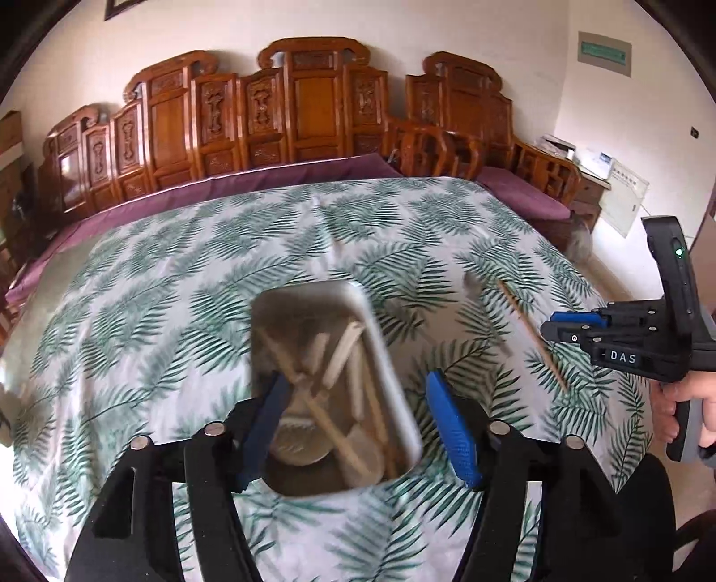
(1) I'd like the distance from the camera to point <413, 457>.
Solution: Estimated at 181 mm.
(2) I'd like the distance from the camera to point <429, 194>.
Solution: Estimated at 623 mm.
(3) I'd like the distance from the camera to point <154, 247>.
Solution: Estimated at 436 mm.
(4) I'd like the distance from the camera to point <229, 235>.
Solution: Estimated at 459 mm.
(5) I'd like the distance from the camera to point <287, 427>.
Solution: Estimated at 206 mm.
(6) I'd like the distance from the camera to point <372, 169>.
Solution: Estimated at 1015 mm.
